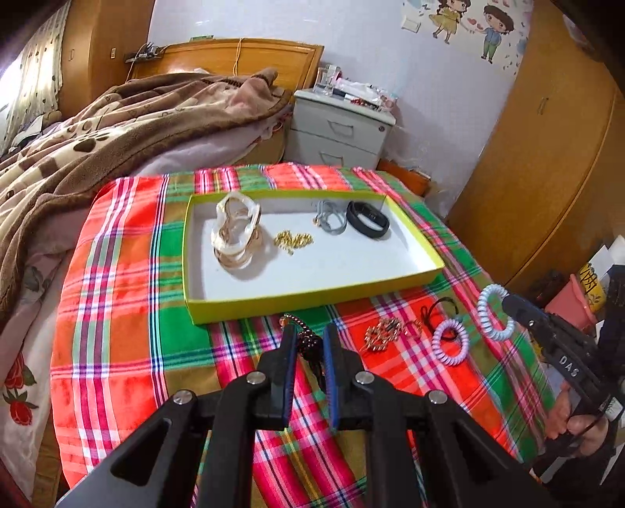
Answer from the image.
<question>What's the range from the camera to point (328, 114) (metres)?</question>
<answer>0.780 metres.</answer>
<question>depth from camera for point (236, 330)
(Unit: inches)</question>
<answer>7.4 inches.</answer>
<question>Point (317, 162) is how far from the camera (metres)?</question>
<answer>0.931 metres.</answer>
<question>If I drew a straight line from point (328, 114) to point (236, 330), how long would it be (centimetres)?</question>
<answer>88.3 centimetres.</answer>
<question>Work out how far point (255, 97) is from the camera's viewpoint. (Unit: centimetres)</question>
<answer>68.8 centimetres.</answer>
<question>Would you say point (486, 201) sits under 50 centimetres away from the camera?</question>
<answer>No.</answer>
